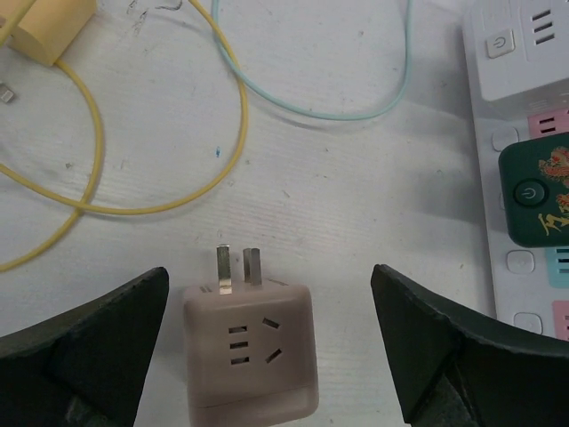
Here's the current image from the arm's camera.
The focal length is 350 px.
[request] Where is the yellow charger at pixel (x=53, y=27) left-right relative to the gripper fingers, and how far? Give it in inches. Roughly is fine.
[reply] Left: 4 in
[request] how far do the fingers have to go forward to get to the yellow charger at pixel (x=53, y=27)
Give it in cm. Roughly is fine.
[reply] 10 cm
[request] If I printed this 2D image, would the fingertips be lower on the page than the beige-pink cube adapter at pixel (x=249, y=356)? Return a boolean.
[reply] False
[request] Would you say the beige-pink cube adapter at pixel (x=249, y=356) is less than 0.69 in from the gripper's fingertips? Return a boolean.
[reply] False
